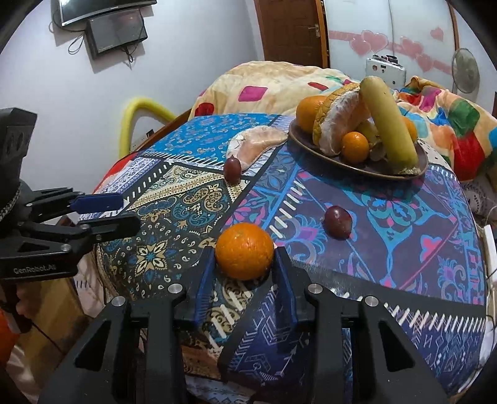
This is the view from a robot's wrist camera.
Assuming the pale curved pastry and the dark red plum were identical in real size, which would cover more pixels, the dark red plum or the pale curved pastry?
The dark red plum
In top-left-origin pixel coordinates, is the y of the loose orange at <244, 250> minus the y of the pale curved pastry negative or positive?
Positive
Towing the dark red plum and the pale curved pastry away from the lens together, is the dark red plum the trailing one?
Yes
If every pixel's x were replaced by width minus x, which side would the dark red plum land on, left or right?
Left
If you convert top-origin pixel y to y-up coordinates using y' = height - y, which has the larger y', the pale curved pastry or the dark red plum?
The pale curved pastry
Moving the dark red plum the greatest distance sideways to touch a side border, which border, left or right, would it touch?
Left
